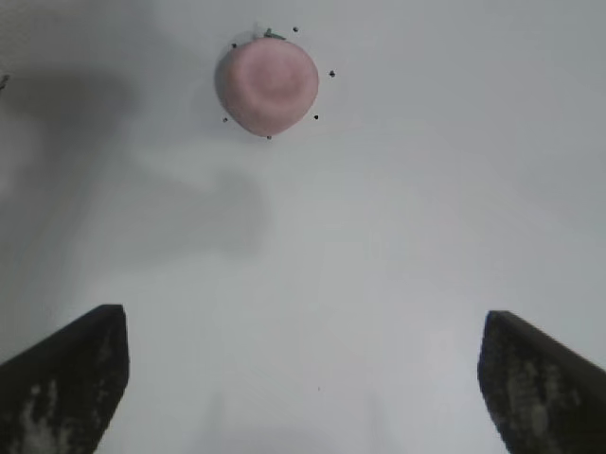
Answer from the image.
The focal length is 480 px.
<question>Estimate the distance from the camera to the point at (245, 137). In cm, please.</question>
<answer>31.7 cm.</answer>
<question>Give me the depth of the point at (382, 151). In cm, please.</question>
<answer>31.8 cm.</answer>
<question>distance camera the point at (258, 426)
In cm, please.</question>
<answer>31.2 cm.</answer>
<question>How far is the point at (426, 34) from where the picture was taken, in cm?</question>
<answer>32.1 cm.</answer>
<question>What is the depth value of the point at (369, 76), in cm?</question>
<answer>32.0 cm.</answer>
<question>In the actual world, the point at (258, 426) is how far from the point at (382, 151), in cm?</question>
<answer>19.4 cm.</answer>
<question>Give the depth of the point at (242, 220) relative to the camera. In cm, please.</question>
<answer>31.6 cm.</answer>
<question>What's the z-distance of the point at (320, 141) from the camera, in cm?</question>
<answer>31.8 cm.</answer>
